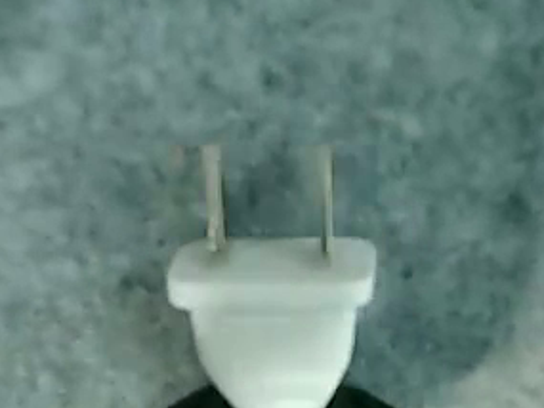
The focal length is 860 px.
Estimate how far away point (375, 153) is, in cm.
10.4
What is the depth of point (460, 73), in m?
0.101
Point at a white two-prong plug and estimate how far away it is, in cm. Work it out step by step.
Pixel: (272, 304)
Edge pixels: (170, 302), (352, 350)
Span in the image = sqrt((352 - 170)^2 + (350 - 302)^2) = 188 px
Real span: about 2.2 cm
Distance from the camera = focal length * real span / span in the image = 860 * 2.2 / 188 = 10.1 cm
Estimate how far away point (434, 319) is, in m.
0.116
